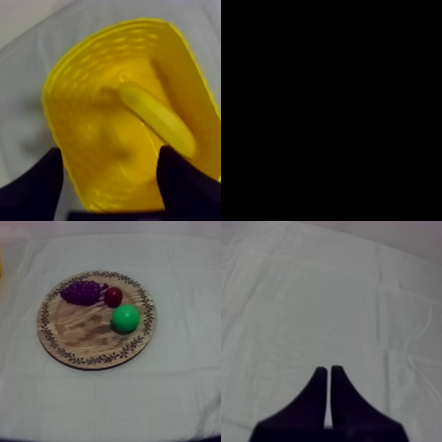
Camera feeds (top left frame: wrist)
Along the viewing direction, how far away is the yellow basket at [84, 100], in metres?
Approximately 0.361 m.
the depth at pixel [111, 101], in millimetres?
Approximately 369 mm.
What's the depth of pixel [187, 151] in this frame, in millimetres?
Approximately 257 mm.
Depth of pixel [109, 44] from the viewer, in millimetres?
Approximately 298 mm.
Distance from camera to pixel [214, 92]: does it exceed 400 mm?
Nope.
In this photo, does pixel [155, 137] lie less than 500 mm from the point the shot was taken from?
Yep.
